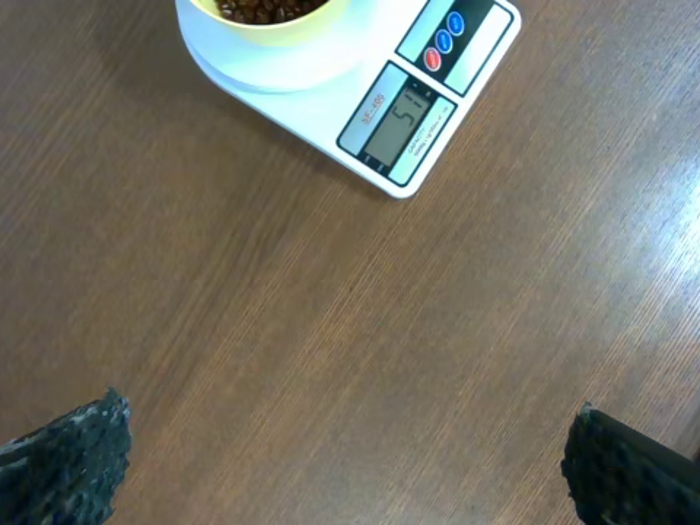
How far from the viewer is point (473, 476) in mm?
313

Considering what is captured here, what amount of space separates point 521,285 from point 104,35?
356mm

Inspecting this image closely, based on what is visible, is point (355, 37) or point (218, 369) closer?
point (355, 37)

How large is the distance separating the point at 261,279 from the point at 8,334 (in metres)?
0.192

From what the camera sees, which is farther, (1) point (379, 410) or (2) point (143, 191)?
(2) point (143, 191)

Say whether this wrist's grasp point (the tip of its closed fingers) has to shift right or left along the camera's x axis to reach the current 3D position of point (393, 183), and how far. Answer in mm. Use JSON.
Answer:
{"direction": "right", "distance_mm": 29}

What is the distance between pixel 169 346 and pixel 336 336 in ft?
0.387

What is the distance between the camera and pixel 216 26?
308 millimetres

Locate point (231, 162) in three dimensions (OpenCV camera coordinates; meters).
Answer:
(-0.085, -0.072, 0.341)

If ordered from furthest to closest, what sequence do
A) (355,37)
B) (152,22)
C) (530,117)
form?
(152,22) > (530,117) > (355,37)

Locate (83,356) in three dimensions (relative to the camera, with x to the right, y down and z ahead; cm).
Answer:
(-19.1, 6.7, 33.9)

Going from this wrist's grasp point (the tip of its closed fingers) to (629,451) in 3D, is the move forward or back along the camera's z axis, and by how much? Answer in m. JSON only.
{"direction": "back", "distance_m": 0.017}

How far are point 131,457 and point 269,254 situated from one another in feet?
0.562

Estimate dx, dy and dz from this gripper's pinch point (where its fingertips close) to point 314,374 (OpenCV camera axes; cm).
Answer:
(-2.5, 4.3, 23.0)

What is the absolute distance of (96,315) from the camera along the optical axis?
0.340 metres

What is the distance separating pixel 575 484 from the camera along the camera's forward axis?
97mm

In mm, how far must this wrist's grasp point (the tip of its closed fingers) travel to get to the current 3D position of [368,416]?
237

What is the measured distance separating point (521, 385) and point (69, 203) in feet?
1.137

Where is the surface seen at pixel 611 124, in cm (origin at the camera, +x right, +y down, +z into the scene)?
(18.1, -9.5, 32.3)

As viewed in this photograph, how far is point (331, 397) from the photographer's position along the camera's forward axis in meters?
0.323

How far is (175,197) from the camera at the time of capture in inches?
13.48

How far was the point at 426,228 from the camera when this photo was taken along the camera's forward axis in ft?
1.073

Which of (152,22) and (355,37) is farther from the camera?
(152,22)

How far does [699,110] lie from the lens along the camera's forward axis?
1.046 feet

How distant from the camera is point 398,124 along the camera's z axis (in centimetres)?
31.5

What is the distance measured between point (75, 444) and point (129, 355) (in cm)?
28.4

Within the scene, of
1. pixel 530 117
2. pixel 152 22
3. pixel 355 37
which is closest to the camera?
pixel 355 37
